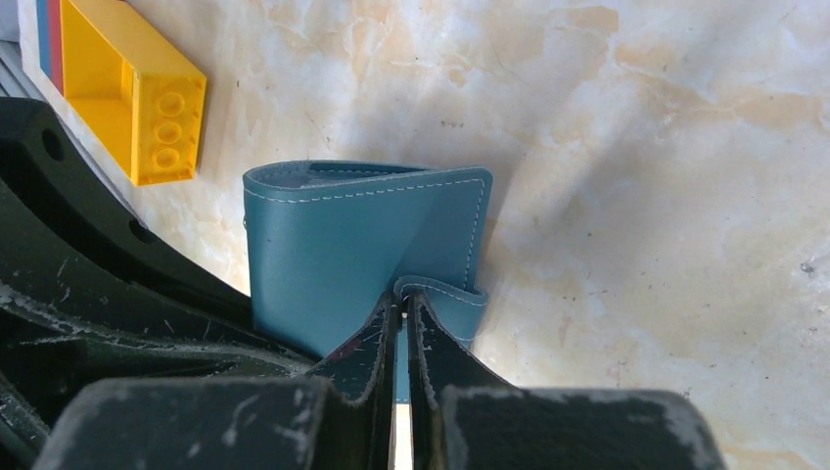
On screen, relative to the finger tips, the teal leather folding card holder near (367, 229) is higher.
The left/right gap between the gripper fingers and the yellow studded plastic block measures 0.129m to the left.
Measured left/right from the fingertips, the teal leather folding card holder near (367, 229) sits 0.011m to the left.
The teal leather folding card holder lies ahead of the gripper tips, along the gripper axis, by 0.009m.
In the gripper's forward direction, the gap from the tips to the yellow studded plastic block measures 0.109m.
